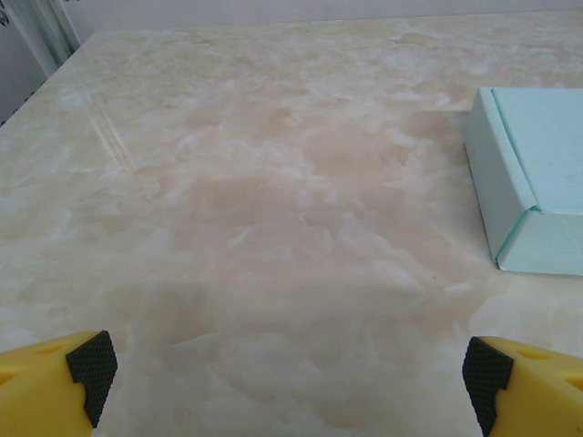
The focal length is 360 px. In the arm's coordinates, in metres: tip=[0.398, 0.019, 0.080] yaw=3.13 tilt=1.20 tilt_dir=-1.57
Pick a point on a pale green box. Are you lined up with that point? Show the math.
Pale green box: pixel (523, 136)
Spot straight below the gripper: (294, 419)
Offset right in the picture ≈ 0.121 m
Offset up in the picture ≈ 0.118 m
Picture right, in the arm's axes = (cos(yaw), sin(yaw)) = (cos(3.13), sin(3.13)) = (-1.000, 0.012)
Picture up, in the arm's axes = (-sin(yaw), cos(yaw)) = (-0.012, -1.000)
Move = offset right * picture right + offset up * picture up = 0.121 * (-1.000, 0.012) + 0.118 * (-0.012, -1.000) = (-0.122, -0.117) m
Goal = tip + move = (0.398, 0.019) + (-0.122, -0.117) = (0.276, -0.098) m
Distance to move = sqrt((-0.122)^2 + (-0.117)^2) = 0.169 m
Lined up (within 0.02 m)? 0.169 >= 0.02, so no
